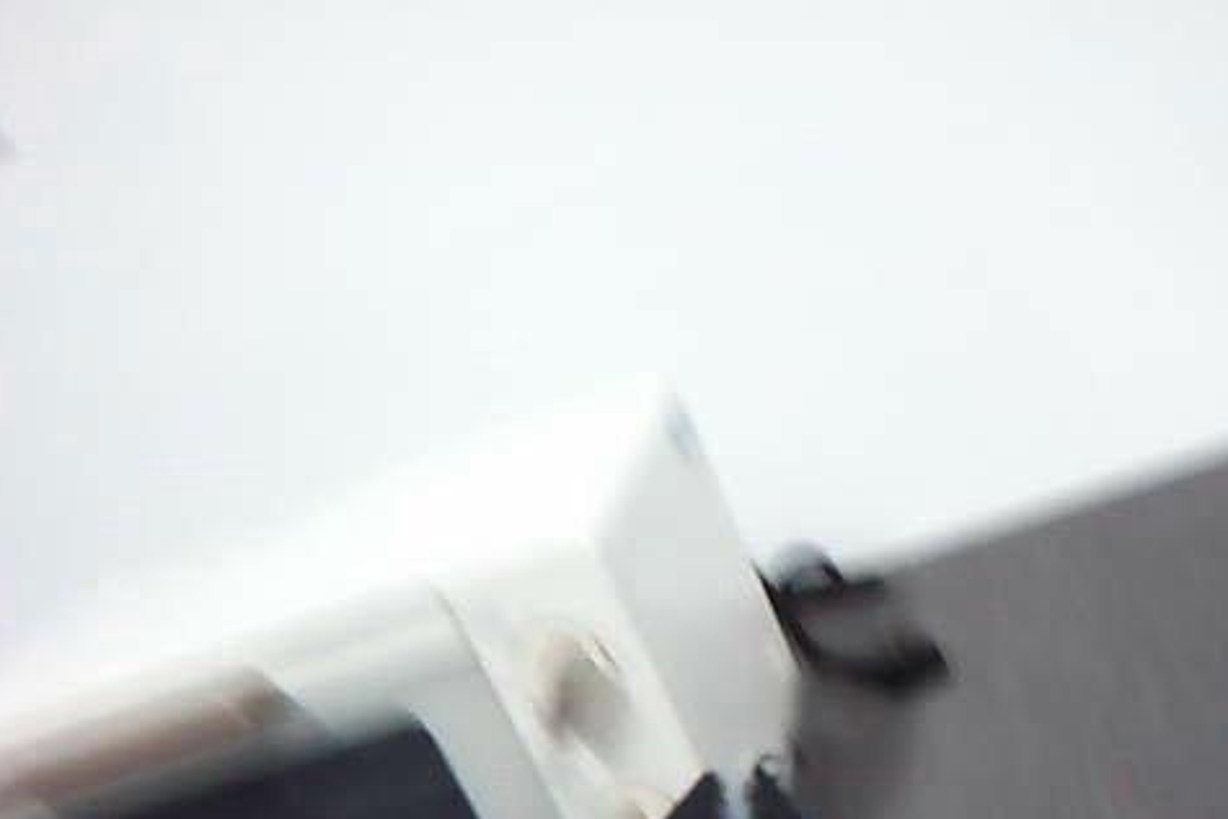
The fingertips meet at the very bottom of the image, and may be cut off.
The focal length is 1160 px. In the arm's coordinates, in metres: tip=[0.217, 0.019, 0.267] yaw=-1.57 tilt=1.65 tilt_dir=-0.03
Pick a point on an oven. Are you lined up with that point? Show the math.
Oven: at (360, 786)
Spot straight below the gripper: below the picture
Gap right in the picture ≈ -0.195 m
Gap up in the picture ≈ 0.315 m
Picture right, in the arm's axes = (cos(yaw), sin(yaw)) = (cos(-1.57), sin(-1.57)) = (0.001, -1.000)
Picture up, in the arm's axes = (-sin(yaw), cos(yaw)) = (1.000, 0.001)
Move = gap right × picture right + gap up × picture up = -0.195 × (0.001, -1.000) + 0.315 × (1.000, 0.001) = (0.315, 0.195) m
Target = tip + move = (0.217, 0.019) + (0.315, 0.195) = (0.532, 0.214) m
Length of the move = √(0.315² + 0.195²) = 0.370 m
Lined up (within 0.02 m)? 0.370 ≥ 0.02, so no
